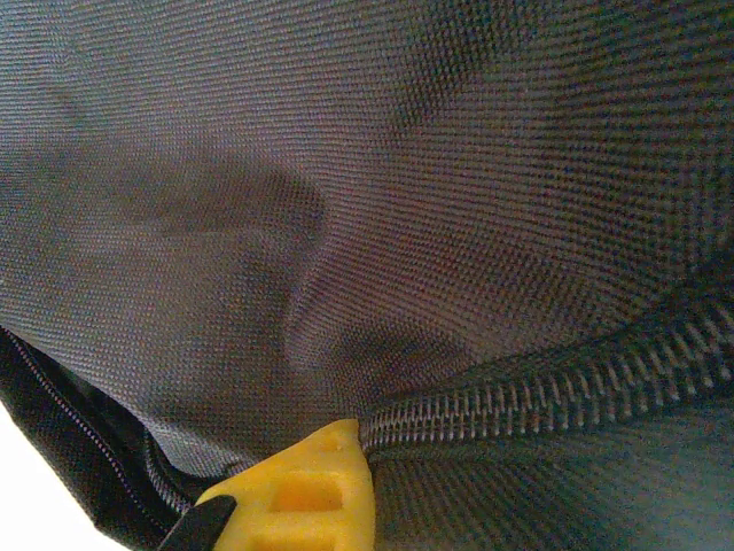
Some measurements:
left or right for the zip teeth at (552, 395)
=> right
